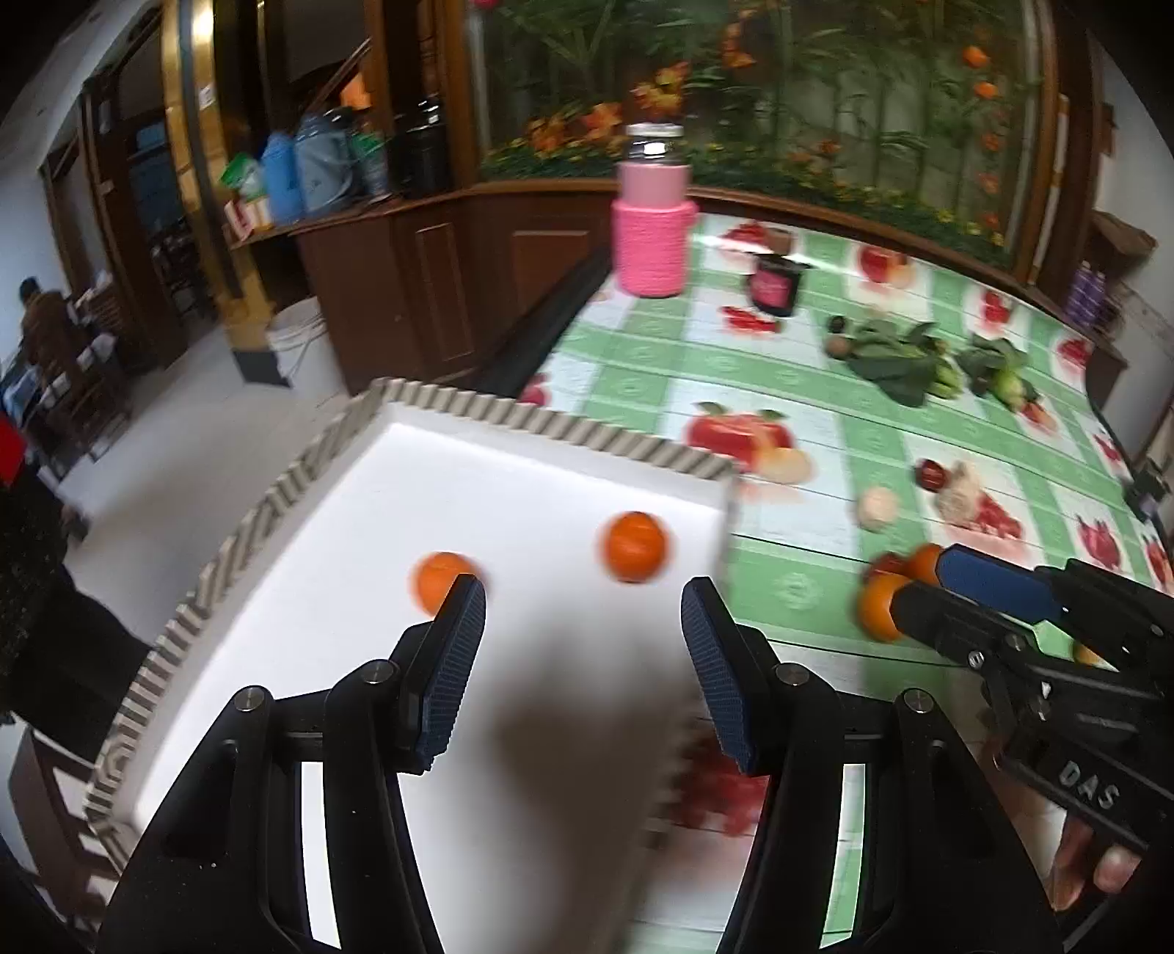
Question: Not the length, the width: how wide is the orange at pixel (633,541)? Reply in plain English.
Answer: 31 mm or so.

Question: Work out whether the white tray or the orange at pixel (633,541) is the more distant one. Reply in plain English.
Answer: The orange, it's more distant.

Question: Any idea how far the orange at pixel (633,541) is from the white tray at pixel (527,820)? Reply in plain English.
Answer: I'd say 128 mm.

